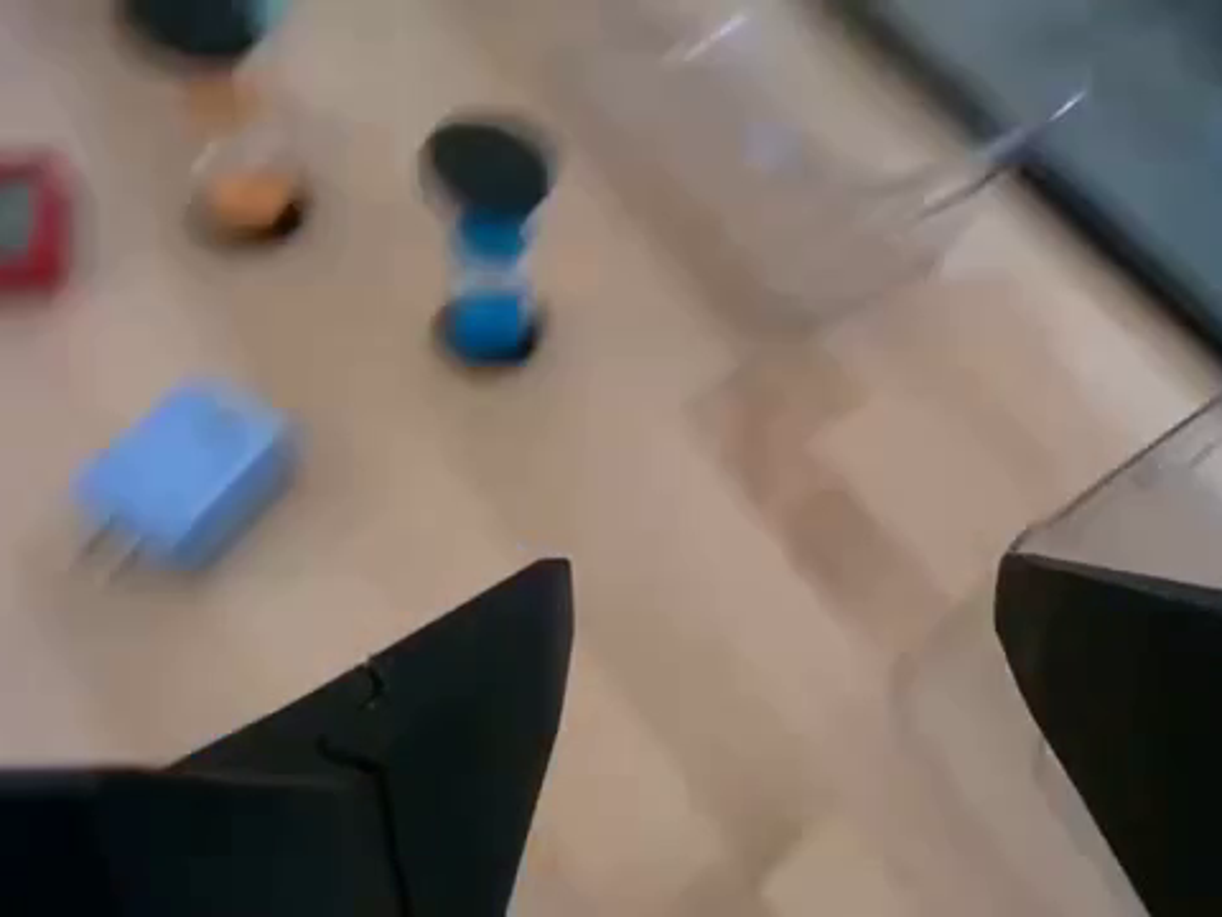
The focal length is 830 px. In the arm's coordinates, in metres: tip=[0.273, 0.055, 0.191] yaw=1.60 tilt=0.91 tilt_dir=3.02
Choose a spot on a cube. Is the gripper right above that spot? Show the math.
Cube: at (182, 477)
Going straight down, the gripper lands at: (631, 816)
Error right in the picture ≈ -0.164 m
Error up in the picture ≈ 0.098 m
Picture right, in the arm's axes = (cos(yaw), sin(yaw)) = (cos(1.60), sin(1.60)) = (-0.029, 1.000)
Picture up, in the arm's axes = (-sin(yaw), cos(yaw)) = (-1.000, -0.029)
Move = error right × picture right + error up × picture up = -0.164 × (-0.029, 1.000) + 0.098 × (-1.000, -0.029) = (-0.093, -0.167) m
Target = tip + move = (0.273, 0.055) + (-0.093, -0.167) = (0.180, -0.112) m
Length of the move = √((-0.093)² + (-0.167)²) = 0.191 m
Lined up (within 0.02 m)? 0.191 ≥ 0.02, so no
